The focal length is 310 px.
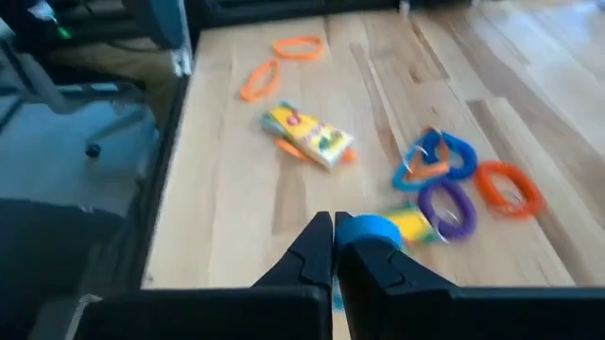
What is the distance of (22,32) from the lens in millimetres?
449

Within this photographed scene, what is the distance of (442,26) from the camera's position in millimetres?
427

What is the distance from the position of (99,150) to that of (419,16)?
157.2cm

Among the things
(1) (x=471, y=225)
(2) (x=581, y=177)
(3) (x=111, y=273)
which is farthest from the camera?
(2) (x=581, y=177)

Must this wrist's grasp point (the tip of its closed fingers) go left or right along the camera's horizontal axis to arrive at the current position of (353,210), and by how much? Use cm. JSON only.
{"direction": "right", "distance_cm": 2.7}

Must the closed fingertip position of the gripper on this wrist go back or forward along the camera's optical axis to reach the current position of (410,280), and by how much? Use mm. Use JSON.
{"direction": "back", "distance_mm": 49}

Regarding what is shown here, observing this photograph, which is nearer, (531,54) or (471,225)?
(471,225)

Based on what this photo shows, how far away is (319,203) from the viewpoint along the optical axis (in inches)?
10.59

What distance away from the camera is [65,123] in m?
1.623

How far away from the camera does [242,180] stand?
290mm

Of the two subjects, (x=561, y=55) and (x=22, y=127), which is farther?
(x=22, y=127)

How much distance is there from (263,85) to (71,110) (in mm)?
1074

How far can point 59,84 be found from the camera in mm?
1041

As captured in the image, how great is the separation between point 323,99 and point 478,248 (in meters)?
0.217

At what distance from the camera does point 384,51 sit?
15.77 inches

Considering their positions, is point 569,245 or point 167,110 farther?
point 167,110

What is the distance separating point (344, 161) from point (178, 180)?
0.535ft

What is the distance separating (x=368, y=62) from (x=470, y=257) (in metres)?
0.262

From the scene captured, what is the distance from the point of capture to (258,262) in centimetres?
24.1

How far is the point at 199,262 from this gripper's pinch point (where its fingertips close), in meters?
0.177

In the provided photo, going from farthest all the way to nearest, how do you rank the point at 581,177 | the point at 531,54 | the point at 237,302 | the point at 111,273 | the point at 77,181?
the point at 77,181 → the point at 531,54 → the point at 581,177 → the point at 111,273 → the point at 237,302

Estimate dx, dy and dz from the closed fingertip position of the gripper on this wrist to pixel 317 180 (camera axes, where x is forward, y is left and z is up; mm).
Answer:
(175, 3, 8)

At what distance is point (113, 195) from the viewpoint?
1.308 metres

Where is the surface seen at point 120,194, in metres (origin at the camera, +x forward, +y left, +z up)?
(1.308, 0.817, -0.107)

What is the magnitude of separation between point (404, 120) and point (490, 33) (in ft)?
0.697

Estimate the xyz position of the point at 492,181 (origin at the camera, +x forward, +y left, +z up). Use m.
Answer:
(0.268, -0.161, -0.011)

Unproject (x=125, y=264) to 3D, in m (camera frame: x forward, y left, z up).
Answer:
(0.245, 0.149, -0.077)
